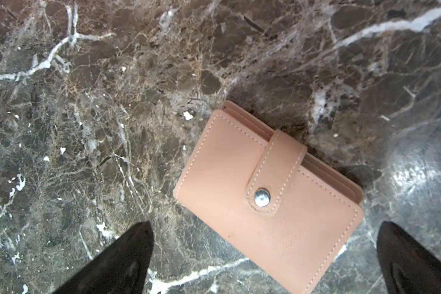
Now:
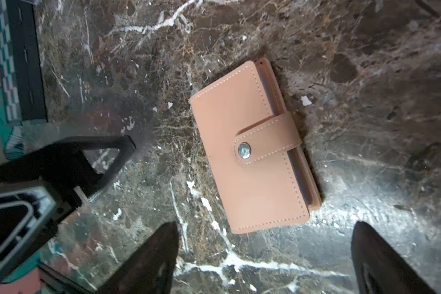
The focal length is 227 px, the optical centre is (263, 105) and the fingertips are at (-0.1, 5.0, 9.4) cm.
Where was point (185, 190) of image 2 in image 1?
[97, 235]
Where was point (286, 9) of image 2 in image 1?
[155, 38]
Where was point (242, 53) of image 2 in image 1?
[125, 83]
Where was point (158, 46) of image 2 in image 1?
[37, 91]
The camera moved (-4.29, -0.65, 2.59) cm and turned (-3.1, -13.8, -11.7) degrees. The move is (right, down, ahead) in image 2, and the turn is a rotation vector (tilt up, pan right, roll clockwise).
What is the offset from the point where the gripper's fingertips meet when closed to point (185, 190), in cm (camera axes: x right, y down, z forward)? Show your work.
Match in image 1: (97, 235)
Lens distortion: small
Corrected for the turn = (97, 235) rotated by (3.1, 13.8, 11.7) degrees = (155, 178)
Parallax in x = 155 - 185 = -30 px
Pixels from centre = 155 - 263 = -108 px
Depth = (focal length * move right - pixels from centre * move ahead) / parallax = (227 * (-4.29) - (-108) * 2.59) / (-30) = (-973.83 - (-279.72)) / (-30) = -694.11 / (-30) = 23.1 cm
Right of the camera: about -7.9 cm
Down from the camera: about 8.1 cm
From the fingertips = (right, down, depth) - fingertips = (-7.9, 8.1, 23.1) - (-0.1, 5.0, 9.4) = (-7.8, 3.1, 13.7) cm
Would the fingertips close on that exact spot? no
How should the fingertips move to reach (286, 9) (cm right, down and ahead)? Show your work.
Match in image 1: (155, 38)
Lens distortion: small
Corrected for the turn = (155, 38) rotated by (3.1, 13.8, 11.7) degrees = (230, 16)
Parallax in x = 230 - 286 = -56 px
Pixels from centre = 230 - 263 = -33 px
Depth = (focal length * move right - pixels from centre * move ahead) / parallax = (227 * (-4.29) - (-33) * 2.59) / (-56) = (-973.83 - (-85.47)) / (-56) = -888.36 / (-56) = 15.9 cm
Right of the camera: about 1.6 cm
Down from the camera: about -6.3 cm
From the fingertips = (right, down, depth) - fingertips = (1.6, -6.3, 15.9) - (-0.1, 5.0, 9.4) = (1.7, -11.3, 6.5) cm
Would the fingertips close on that exact spot? no
